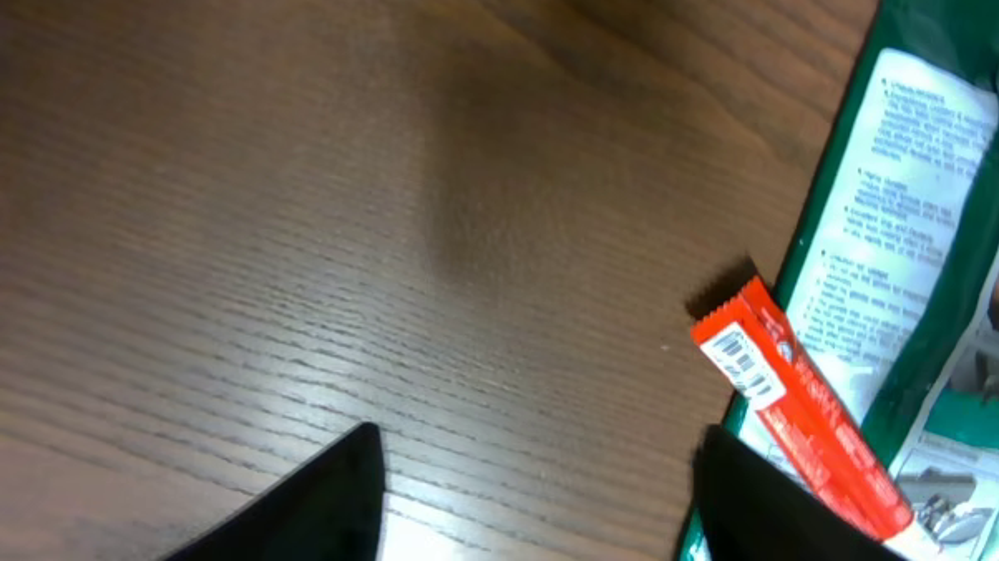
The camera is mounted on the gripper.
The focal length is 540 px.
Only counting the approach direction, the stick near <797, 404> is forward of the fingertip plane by 8.4 cm.
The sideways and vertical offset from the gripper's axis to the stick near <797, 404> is 9.7 cm to the right and 6.1 cm down.
